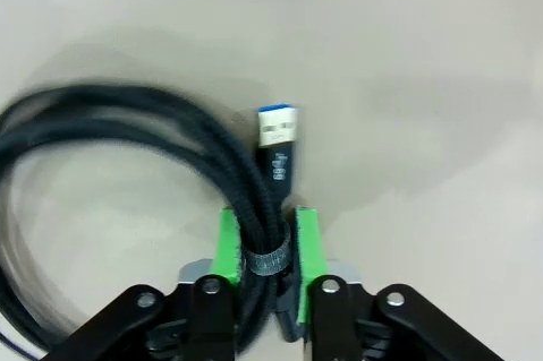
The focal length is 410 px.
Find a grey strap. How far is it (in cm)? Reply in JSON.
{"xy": [270, 263], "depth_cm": 13.7}
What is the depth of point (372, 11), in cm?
13.1
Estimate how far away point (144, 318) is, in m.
0.090
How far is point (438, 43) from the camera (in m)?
0.133
